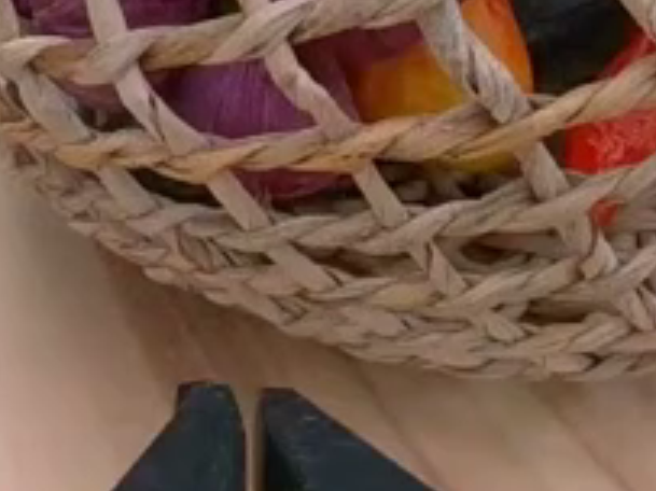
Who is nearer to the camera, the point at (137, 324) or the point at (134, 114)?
the point at (134, 114)
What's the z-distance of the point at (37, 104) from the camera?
roughly 192 mm
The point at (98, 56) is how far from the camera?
roughly 175 mm
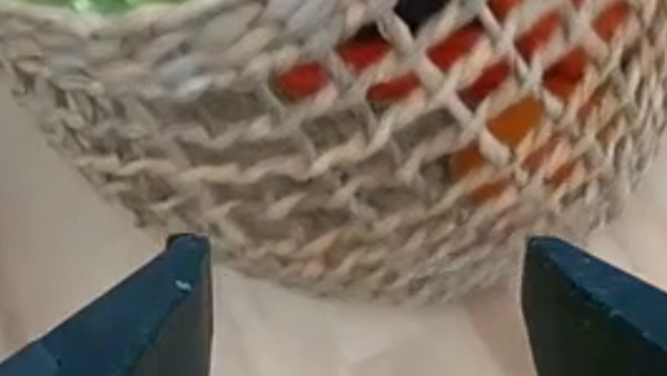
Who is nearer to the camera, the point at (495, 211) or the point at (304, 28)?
the point at (304, 28)
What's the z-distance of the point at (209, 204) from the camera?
roughly 304 mm
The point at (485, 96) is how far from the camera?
roughly 286 mm
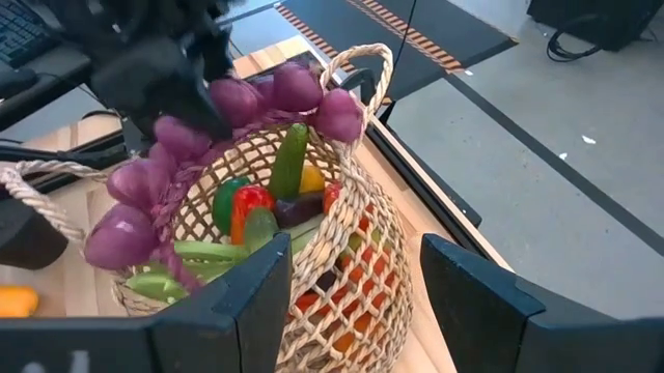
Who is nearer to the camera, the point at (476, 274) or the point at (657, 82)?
the point at (476, 274)
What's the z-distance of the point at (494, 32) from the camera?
roughly 2100 mm
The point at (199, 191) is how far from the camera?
roughly 473 mm
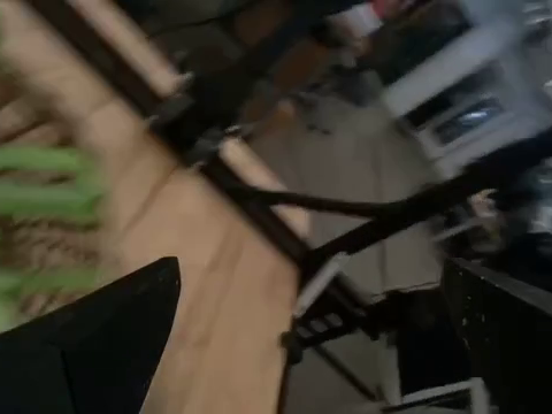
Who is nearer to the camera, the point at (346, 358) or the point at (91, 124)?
the point at (91, 124)
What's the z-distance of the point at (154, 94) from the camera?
roughly 669 mm
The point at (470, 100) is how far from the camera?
roughly 5124 mm
